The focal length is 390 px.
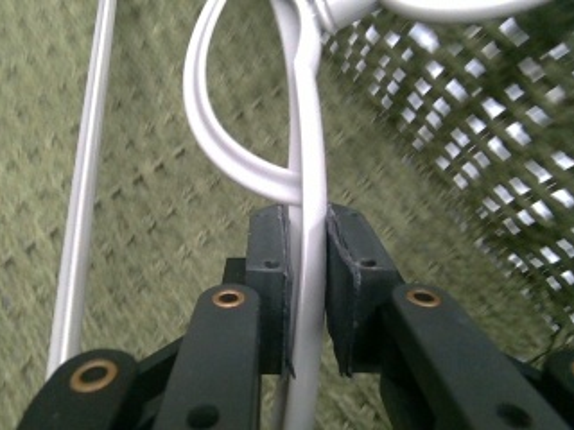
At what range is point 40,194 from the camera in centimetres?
19.1

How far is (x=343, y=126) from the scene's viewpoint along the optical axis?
8.52 inches

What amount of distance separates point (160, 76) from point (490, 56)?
0.16 meters

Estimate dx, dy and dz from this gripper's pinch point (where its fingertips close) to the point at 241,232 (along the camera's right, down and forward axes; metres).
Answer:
(-0.026, 0.001, 0.079)

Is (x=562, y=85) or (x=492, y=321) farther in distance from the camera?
(x=492, y=321)

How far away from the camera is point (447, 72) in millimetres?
158

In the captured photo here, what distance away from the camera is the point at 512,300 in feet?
0.64

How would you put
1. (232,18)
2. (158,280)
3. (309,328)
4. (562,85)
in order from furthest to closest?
(232,18) → (158,280) → (562,85) → (309,328)

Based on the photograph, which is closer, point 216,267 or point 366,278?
point 366,278

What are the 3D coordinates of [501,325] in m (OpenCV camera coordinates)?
(0.103, 0.053, 0.192)

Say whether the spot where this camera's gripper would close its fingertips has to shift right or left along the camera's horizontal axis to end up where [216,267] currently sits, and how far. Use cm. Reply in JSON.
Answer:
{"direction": "left", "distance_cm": 3.7}

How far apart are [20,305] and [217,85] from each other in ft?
0.49

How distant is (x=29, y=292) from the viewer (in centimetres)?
17.7

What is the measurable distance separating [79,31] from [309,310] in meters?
0.22

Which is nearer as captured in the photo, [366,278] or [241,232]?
[366,278]

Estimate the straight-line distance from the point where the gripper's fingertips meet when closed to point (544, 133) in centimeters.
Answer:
9.7

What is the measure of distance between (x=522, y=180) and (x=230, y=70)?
0.15m

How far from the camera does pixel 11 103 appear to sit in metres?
0.20

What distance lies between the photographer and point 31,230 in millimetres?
186

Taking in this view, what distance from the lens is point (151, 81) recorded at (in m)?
0.21

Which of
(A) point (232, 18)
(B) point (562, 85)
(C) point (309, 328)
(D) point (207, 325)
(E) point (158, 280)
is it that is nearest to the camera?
(D) point (207, 325)

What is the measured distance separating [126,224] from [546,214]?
0.19m

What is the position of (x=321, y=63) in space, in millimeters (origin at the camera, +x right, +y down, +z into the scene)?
(20, -87, 225)

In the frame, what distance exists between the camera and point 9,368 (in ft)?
0.55

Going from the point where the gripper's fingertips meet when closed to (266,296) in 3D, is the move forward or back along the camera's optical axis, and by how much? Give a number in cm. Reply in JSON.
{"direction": "back", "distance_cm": 3.6}

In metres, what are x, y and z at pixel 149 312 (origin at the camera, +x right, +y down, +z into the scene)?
(-0.065, 0.046, 0.179)

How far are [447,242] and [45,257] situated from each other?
0.656 ft
